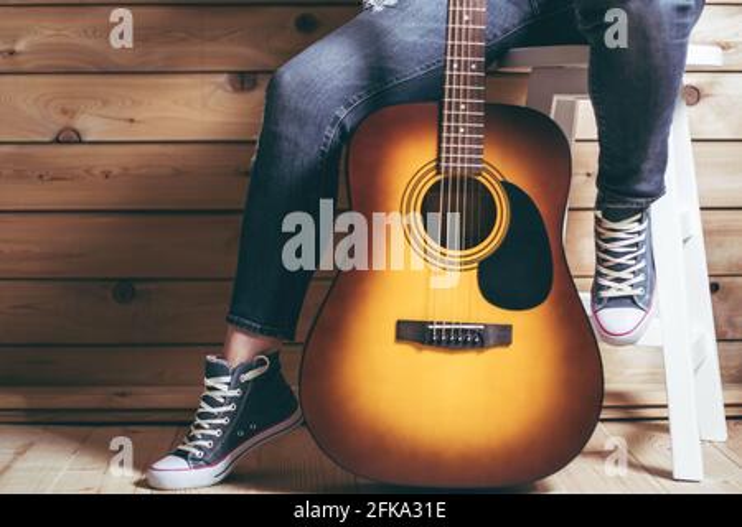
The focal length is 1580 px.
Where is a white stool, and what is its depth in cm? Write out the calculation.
Pixel: (670, 254)
Opposite edges: (584, 46), (703, 475)
Apparent size = sqrt((703 - 584)^2 + (475 - 46)^2) = 445 px
True size ≈ 63.1 cm
Depth = focal length * true size / apparent size = 1580 * 63.1 / 445 = 224.0 cm
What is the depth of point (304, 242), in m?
2.140
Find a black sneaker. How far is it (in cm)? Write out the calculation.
Pixel: (230, 422)
Opposite edges: (164, 488), (279, 363)
Apparent size = sqrt((279 - 164)^2 + (488 - 363)^2) = 170 px
True size ≈ 23.1 cm
Depth = focal length * true size / apparent size = 1580 * 23.1 / 170 = 214.7 cm
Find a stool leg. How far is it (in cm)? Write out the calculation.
Pixel: (675, 331)
Opposite edges: (675, 130), (688, 480)
Apparent size = sqrt((688 - 675)^2 + (480 - 130)^2) = 350 px
True size ≈ 48.0 cm
Depth = focal length * true size / apparent size = 1580 * 48.0 / 350 = 216.7 cm
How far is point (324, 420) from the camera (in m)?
2.085
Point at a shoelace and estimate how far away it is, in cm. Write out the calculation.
Pixel: (220, 414)
Opposite edges: (187, 452), (259, 356)
Apparent size = sqrt((259 - 187)^2 + (452 - 356)^2) = 120 px
True size ≈ 16.2 cm
Depth = focal length * true size / apparent size = 1580 * 16.2 / 120 = 213.3 cm
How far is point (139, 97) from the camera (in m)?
2.516
